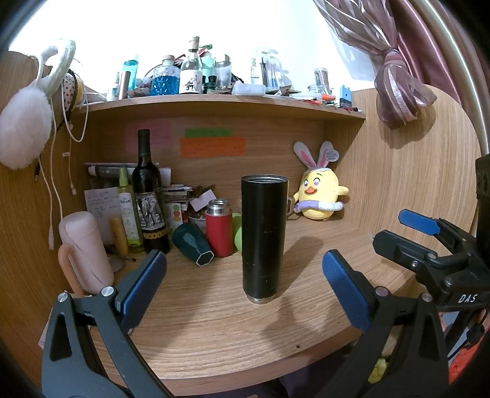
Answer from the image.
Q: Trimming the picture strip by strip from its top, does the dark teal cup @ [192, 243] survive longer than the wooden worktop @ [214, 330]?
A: No
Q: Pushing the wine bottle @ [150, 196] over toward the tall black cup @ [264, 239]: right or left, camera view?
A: Right
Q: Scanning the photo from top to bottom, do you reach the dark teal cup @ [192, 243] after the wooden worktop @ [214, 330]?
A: No
